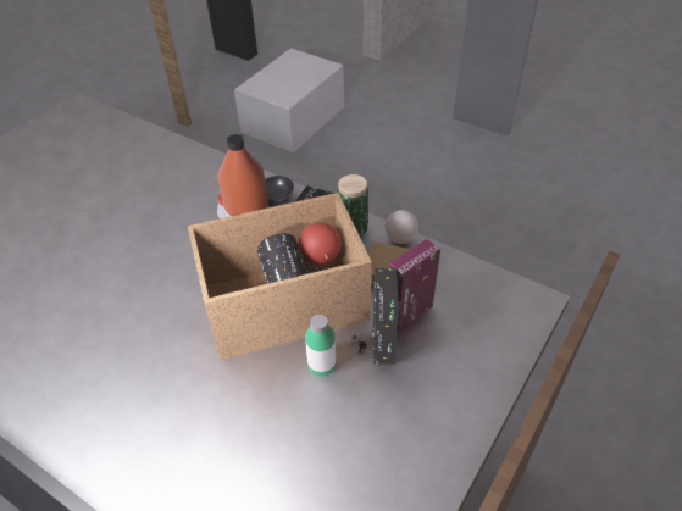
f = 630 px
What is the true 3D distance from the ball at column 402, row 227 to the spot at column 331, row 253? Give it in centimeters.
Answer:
20
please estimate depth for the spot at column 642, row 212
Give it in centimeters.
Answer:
252
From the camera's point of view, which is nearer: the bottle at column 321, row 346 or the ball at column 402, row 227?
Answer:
bottle
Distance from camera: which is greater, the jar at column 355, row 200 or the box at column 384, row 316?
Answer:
jar
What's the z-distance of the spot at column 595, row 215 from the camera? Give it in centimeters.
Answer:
251
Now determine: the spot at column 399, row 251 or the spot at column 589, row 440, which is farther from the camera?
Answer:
spot at column 589, row 440
